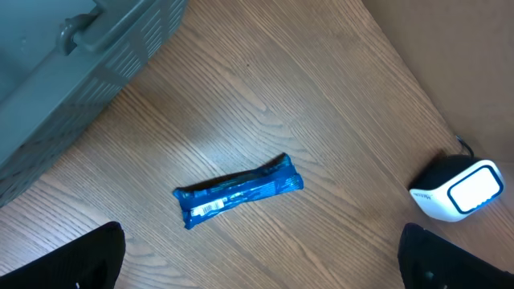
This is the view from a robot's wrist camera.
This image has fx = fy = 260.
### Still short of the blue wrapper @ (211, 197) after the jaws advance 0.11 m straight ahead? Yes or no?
yes

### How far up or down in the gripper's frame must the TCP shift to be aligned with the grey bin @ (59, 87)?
3.4 cm up

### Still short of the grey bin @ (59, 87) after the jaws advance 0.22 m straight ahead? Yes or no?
no

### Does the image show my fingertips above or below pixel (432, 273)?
above

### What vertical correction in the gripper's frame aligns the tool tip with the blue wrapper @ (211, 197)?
16.1 cm down

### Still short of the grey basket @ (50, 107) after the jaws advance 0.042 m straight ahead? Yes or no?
yes

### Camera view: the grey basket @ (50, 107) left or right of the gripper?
left

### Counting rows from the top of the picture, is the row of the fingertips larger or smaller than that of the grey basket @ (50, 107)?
larger

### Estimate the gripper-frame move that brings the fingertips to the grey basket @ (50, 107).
12.9 cm left, then 2.3 cm up, then 8.4 cm forward

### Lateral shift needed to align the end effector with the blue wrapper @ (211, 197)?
6.8 cm left

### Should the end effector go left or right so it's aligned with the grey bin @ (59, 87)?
left

